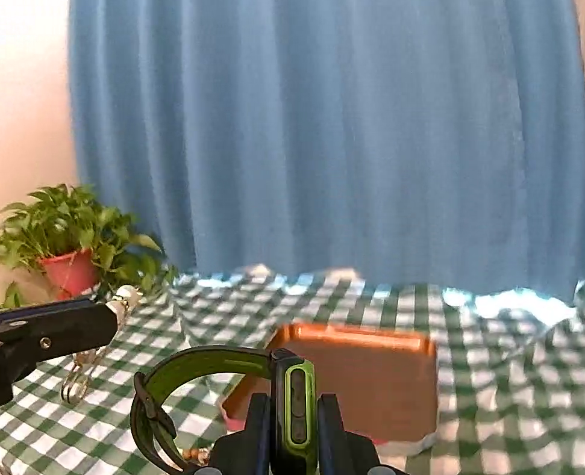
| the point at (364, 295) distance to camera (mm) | 731 |
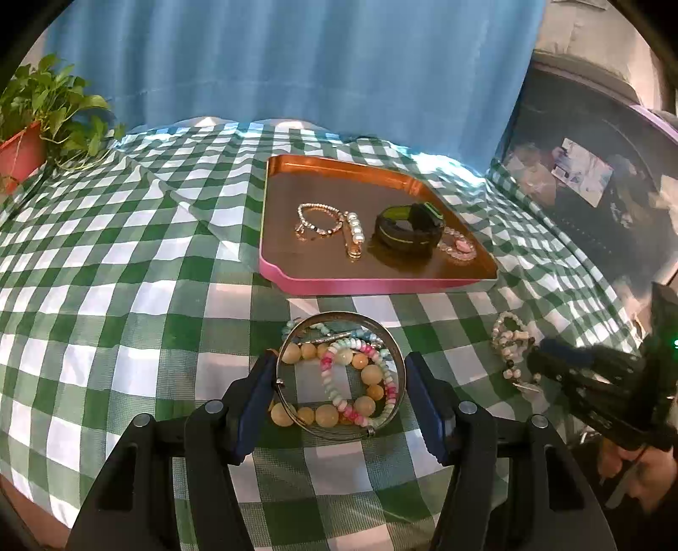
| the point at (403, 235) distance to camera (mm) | 248 |
